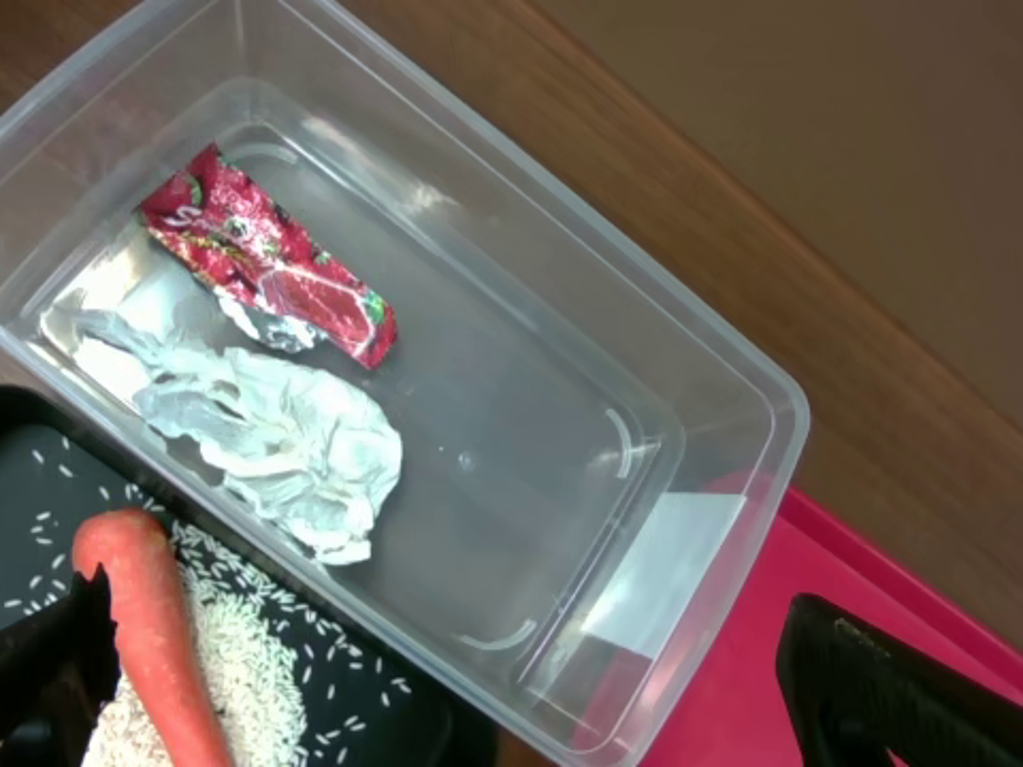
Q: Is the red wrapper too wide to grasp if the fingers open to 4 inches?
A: Nope.
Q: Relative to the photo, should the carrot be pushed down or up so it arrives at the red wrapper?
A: Up.
